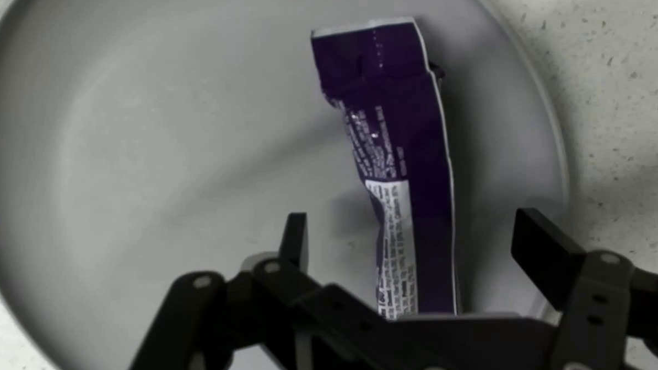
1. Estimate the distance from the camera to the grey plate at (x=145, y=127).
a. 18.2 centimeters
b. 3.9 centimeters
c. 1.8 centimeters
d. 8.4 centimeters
a. 18.2 centimeters
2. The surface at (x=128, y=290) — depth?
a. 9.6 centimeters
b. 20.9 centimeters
b. 20.9 centimeters
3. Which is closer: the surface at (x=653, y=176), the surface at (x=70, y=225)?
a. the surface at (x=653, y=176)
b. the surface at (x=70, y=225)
a. the surface at (x=653, y=176)
